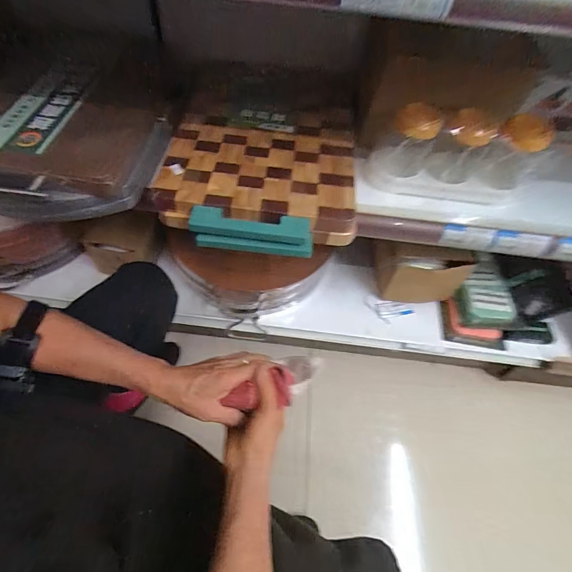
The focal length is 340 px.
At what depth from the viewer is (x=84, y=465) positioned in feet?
1.231

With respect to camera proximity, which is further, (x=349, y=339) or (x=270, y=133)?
(x=349, y=339)

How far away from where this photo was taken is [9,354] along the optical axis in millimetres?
344

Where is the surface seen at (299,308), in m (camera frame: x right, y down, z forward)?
(0.029, 0.050, 0.809)

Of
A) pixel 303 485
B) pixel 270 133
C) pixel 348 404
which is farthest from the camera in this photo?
pixel 348 404

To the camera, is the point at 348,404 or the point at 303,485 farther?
the point at 348,404

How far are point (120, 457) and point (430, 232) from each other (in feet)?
1.751

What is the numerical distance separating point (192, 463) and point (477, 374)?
2.474 ft

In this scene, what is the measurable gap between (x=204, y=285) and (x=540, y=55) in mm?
629

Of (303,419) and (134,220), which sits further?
(303,419)

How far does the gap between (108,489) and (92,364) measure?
5.28 inches

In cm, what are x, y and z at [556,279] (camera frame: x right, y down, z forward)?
(56.1, -1.9, 75.4)

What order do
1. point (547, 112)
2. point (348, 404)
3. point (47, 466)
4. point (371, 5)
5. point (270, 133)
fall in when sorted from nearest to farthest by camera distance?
1. point (371, 5)
2. point (47, 466)
3. point (270, 133)
4. point (547, 112)
5. point (348, 404)

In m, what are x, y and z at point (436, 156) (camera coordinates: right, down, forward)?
(0.225, -0.196, 0.516)

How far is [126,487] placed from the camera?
384mm

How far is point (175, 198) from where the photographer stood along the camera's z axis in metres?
0.445

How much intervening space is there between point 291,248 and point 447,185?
292 mm

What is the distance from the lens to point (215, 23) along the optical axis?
13.58 inches

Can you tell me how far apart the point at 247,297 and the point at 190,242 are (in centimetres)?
17.3

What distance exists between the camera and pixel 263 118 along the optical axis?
0.560m

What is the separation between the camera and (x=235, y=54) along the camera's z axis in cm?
40.9

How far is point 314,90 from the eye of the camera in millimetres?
491

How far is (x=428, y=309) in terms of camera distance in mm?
807
